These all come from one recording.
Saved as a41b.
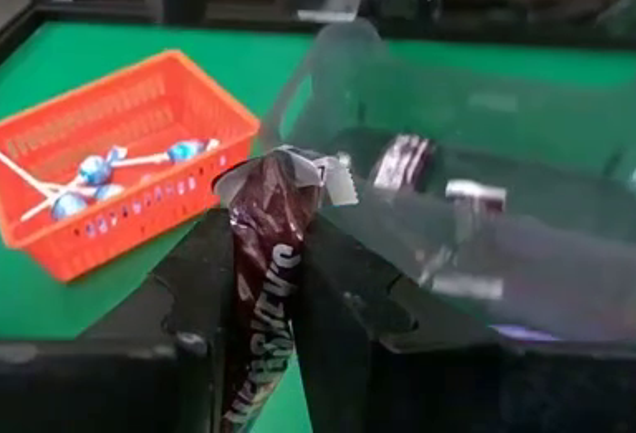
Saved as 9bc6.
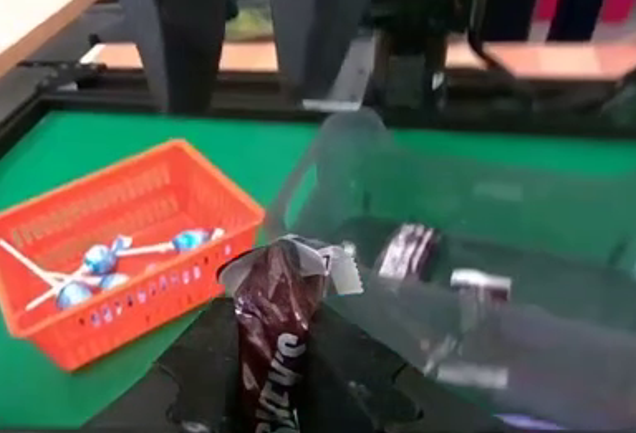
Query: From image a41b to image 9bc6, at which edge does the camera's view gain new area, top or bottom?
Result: top
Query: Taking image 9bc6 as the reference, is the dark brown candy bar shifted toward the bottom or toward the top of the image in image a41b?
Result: toward the top
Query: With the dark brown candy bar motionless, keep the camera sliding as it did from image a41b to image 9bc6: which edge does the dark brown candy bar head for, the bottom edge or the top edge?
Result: the bottom edge
